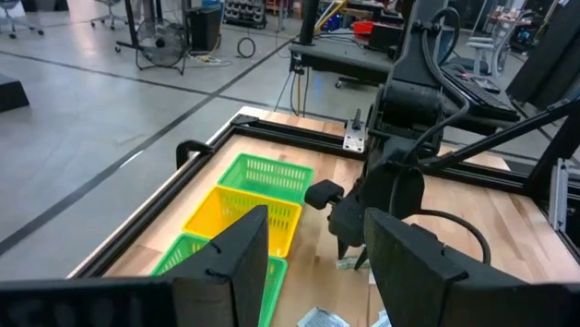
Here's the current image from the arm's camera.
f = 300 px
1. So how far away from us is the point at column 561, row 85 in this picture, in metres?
Roughly 3.310 m.
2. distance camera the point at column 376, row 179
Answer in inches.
About 12.1 in from the camera.
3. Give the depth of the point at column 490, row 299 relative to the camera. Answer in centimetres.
Roughly 4.8 cm from the viewpoint.
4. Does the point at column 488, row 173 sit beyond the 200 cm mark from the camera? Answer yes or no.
no
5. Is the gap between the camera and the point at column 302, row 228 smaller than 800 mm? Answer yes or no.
yes
